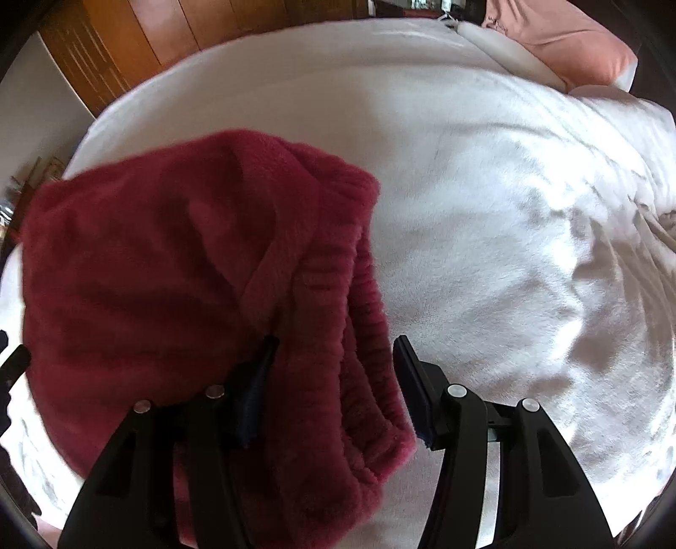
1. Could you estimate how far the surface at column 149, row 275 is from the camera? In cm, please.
10.6 centimetres
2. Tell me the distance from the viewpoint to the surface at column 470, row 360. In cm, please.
14.8 centimetres
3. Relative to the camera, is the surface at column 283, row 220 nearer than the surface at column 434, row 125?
yes
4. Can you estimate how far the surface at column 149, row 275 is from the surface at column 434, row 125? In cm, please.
24.8 centimetres
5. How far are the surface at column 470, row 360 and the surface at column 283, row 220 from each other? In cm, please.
13.9 centimetres
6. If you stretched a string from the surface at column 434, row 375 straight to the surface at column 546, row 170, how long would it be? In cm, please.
24.5 centimetres
